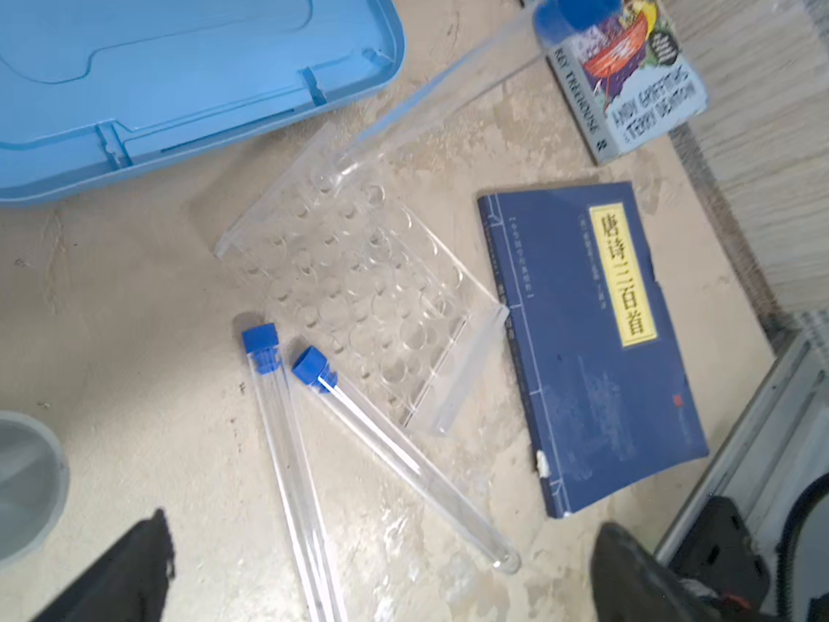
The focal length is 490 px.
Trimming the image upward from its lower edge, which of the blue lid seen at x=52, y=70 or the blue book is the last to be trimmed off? the blue lid
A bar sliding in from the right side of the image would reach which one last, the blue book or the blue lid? the blue lid
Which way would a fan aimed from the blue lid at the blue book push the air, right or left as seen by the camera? right
